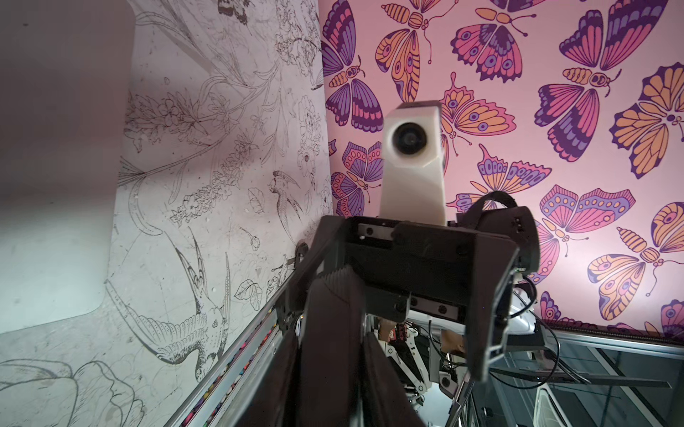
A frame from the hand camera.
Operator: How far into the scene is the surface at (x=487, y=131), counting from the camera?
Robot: 0.60 metres
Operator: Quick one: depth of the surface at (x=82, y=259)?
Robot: 0.16 metres
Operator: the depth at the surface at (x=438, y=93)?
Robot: 0.61 metres
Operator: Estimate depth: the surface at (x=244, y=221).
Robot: 0.33 metres
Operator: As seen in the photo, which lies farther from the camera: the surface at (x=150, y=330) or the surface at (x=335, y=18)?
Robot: the surface at (x=335, y=18)
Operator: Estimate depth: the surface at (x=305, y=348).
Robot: 0.09 metres
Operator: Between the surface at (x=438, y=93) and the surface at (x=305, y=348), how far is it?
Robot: 0.68 metres
